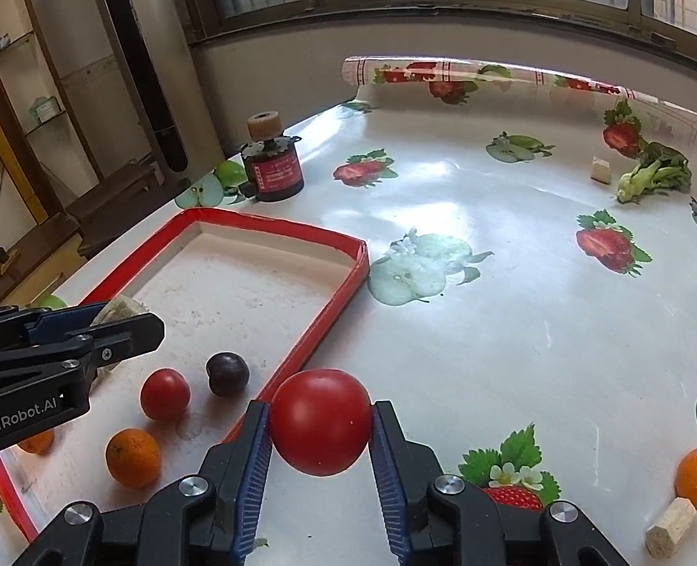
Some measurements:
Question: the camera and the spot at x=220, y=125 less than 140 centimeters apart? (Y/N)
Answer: N

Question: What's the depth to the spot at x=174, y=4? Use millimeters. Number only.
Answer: 1467

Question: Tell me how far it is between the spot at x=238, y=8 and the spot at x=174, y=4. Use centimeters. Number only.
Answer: 36.7

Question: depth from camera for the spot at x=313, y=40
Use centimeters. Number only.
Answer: 140.7

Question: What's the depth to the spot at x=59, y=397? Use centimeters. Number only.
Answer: 10.0

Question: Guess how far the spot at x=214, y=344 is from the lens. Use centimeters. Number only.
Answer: 26.6

